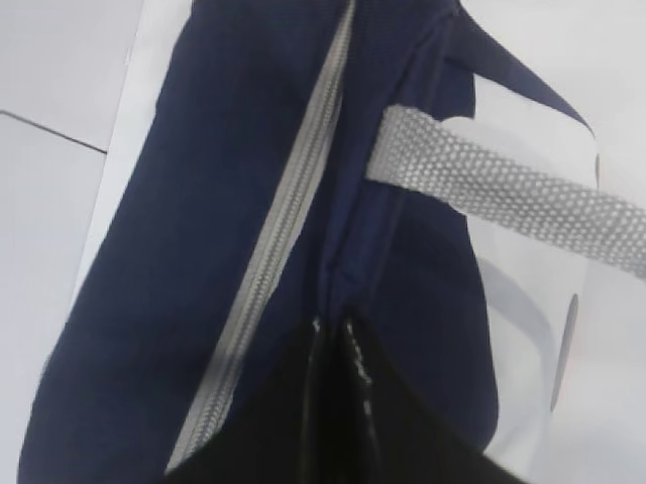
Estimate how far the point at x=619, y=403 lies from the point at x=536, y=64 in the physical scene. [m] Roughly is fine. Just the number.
0.19
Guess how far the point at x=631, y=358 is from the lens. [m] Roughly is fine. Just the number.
0.24
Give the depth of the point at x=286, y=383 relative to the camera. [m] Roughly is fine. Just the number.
0.09
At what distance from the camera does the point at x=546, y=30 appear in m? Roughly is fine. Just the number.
0.30
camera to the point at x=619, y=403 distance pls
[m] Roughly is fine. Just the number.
0.24
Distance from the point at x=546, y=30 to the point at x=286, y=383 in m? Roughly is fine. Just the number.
0.29
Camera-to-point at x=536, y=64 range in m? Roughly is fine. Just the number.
0.30
